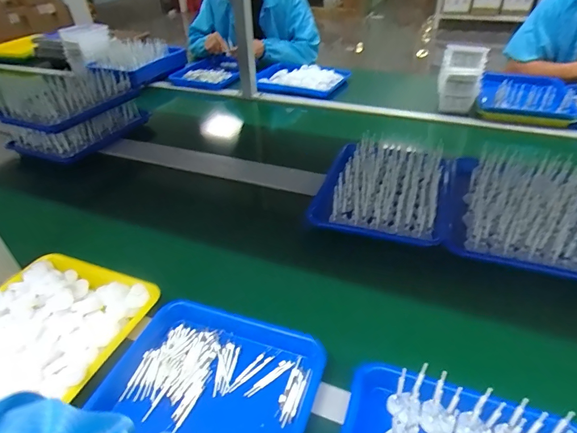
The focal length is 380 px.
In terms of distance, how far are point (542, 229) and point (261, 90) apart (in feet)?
3.10

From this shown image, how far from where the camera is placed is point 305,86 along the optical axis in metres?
1.31

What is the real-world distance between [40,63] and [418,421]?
1.53m

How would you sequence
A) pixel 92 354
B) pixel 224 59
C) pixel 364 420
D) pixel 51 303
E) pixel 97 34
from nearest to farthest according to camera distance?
pixel 364 420, pixel 92 354, pixel 51 303, pixel 97 34, pixel 224 59

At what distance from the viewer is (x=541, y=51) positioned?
1.31 m

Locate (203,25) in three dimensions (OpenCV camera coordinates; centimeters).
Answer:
(-36.5, -81.6, 162.4)

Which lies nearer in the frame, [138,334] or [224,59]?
[138,334]

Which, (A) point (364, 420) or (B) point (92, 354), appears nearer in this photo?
(A) point (364, 420)

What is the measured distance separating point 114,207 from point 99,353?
2.144ft

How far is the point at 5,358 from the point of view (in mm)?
470

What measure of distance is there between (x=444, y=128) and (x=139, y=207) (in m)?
0.97

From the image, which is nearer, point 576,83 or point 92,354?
point 92,354

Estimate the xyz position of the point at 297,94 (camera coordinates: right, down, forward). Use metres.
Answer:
(0.031, -0.410, 1.273)

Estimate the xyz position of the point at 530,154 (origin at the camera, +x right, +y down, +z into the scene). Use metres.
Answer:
(0.494, -0.127, 0.776)

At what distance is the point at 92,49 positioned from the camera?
4.188 feet

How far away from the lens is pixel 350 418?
0.43 m

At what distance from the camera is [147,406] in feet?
1.49

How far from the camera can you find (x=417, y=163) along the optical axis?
0.79 meters

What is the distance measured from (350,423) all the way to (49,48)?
145.3 cm

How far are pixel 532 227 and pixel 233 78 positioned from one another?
3.610 ft

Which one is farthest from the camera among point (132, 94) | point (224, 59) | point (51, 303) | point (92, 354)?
point (224, 59)

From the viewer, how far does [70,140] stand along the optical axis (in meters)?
0.89

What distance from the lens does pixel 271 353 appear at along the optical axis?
1.660ft
